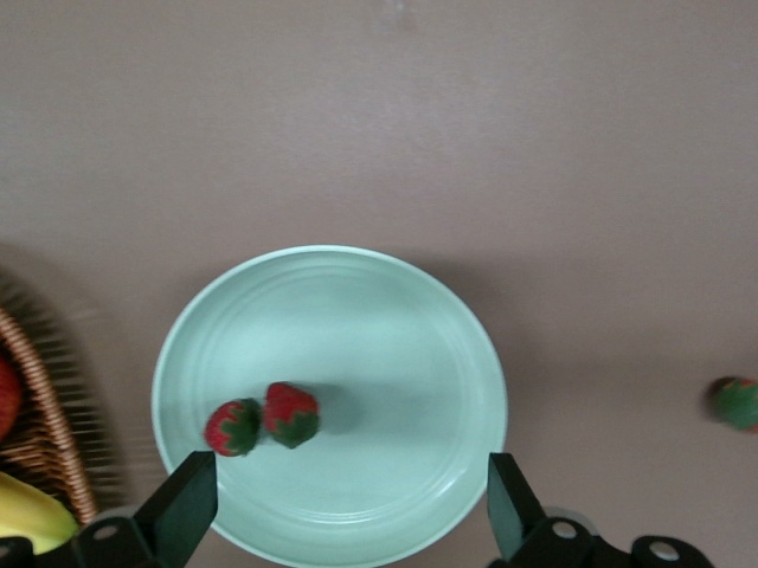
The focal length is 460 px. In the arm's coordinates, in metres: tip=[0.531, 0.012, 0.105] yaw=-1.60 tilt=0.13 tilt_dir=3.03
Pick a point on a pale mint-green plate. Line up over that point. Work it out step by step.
Pale mint-green plate: pixel (346, 322)
Where the gripper would land: (366, 355)
Error right in the image: about -0.012 m
Error up in the image: about 0.021 m
Image right, in the arm's axes = (cos(yaw), sin(yaw)) = (cos(-1.60), sin(-1.60)) = (-0.029, -1.000)
Image up, in the arm's axes = (-sin(yaw), cos(yaw)) = (1.000, -0.029)
Move = error right * image right + error up * image up = -0.012 * (-0.029, -1.000) + 0.021 * (1.000, -0.029) = (0.021, 0.011) m
New position = tip + move = (0.531, 0.012) + (0.021, 0.011) = (0.552, 0.023) m
Distance to move = sqrt(0.021^2 + 0.011^2) = 0.024 m
Lined up before moving (within 0.02 m)? 0.024 >= 0.02, so no
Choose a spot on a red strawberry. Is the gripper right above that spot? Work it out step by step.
Red strawberry: pixel (232, 426)
Where the gripper would land: (366, 355)
Error right in the image: about -0.073 m
Error up in the image: about -0.029 m
Image right, in the arm's axes = (cos(yaw), sin(yaw)) = (cos(-1.60), sin(-1.60)) = (-0.029, -1.000)
Image up, in the arm's axes = (-sin(yaw), cos(yaw)) = (1.000, -0.029)
Move = error right * image right + error up * image up = -0.073 * (-0.029, -1.000) + (-0.029) * (1.000, -0.029) = (-0.027, 0.074) m
New position = tip + move = (0.531, 0.012) + (-0.027, 0.074) = (0.504, 0.086) m
Distance to move = sqrt((-0.027)^2 + 0.074^2) = 0.079 m
Lined up (within 0.02 m)? 0.079 >= 0.02, so no
